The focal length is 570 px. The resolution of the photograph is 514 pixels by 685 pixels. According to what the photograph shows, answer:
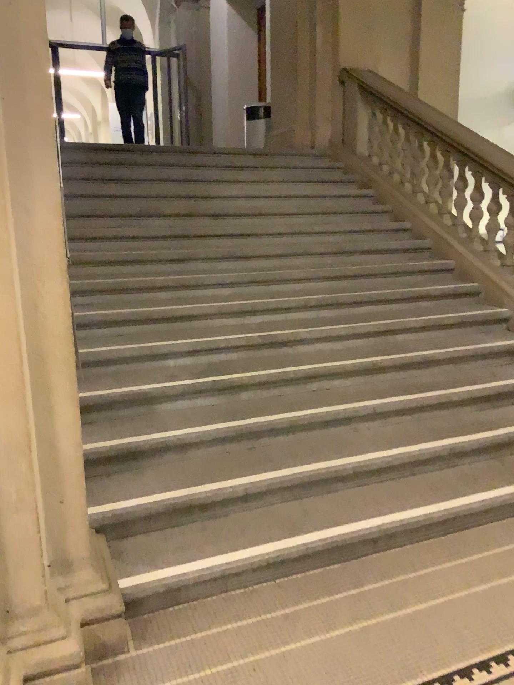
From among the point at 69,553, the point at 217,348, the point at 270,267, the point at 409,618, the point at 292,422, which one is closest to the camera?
the point at 69,553

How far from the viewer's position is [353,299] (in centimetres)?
420

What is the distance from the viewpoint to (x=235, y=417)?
3.04 m

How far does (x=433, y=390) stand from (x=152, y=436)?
5.68 ft

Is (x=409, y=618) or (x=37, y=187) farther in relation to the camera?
(x=409, y=618)

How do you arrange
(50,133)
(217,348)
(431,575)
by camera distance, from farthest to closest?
(217,348) → (431,575) → (50,133)

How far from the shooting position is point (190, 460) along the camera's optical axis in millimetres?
2787

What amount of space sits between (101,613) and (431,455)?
186 centimetres

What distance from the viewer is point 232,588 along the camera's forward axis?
2350 mm

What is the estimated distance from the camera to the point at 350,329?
12.7 feet

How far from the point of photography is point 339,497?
274 centimetres

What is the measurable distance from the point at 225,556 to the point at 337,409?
1.17 metres

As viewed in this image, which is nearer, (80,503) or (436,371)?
(80,503)

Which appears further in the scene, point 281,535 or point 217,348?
point 217,348

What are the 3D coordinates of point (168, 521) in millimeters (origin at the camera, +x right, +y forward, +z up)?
(-389, 2535, -833)

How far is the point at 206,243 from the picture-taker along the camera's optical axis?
452 centimetres

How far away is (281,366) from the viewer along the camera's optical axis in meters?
3.44

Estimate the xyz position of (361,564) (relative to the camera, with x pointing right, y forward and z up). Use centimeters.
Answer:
(47, 252, -102)

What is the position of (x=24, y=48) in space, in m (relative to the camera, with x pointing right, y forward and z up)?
(-0.67, 1.64, 0.83)

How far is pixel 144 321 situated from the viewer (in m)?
3.64

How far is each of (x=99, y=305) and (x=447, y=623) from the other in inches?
103

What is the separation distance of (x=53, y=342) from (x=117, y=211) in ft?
9.84

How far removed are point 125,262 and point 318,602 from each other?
2.69 meters
